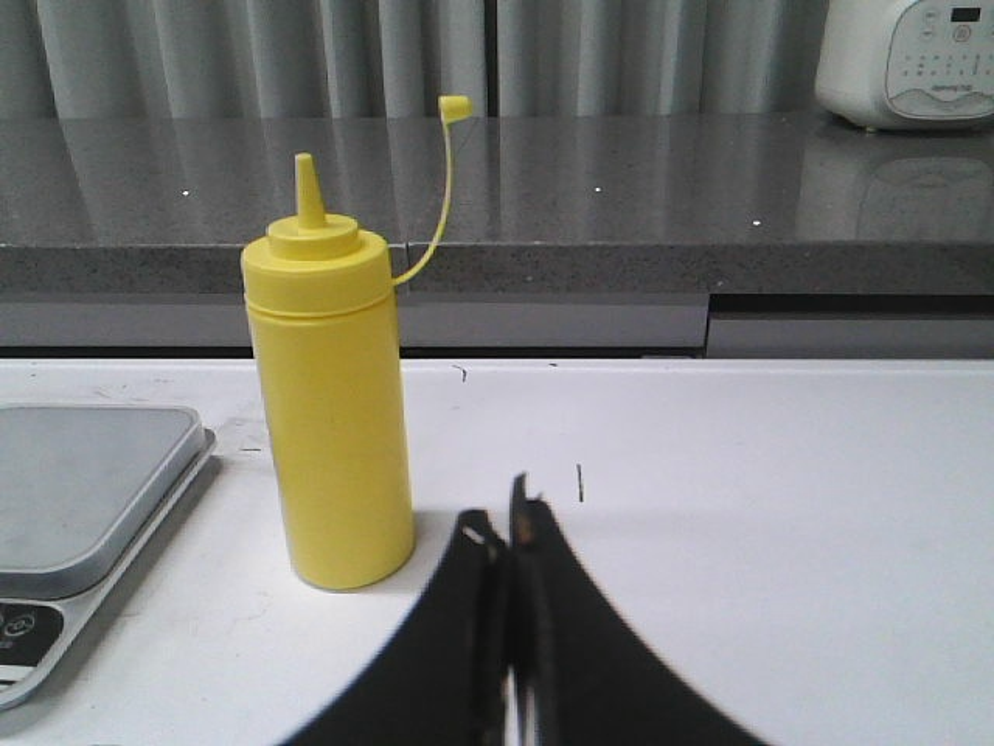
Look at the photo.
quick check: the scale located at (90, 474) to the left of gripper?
Yes
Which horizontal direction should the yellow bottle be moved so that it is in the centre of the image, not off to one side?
right
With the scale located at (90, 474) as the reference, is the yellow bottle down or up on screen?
up
